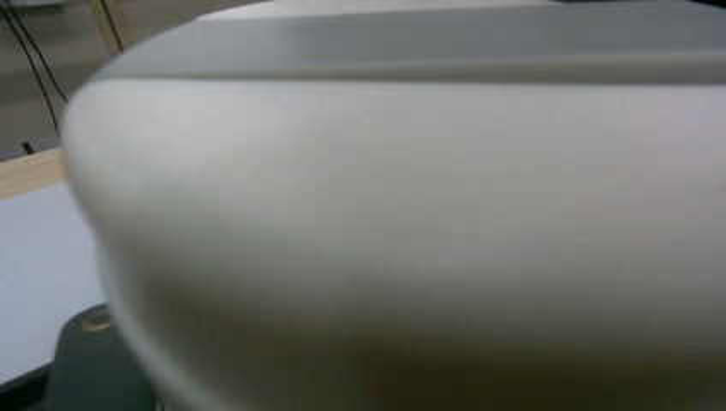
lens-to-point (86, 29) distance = 1.047 m
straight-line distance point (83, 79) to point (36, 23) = 0.168 m
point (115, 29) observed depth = 1.095 m
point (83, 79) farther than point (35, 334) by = 0.939 m
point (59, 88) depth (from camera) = 1.060 m
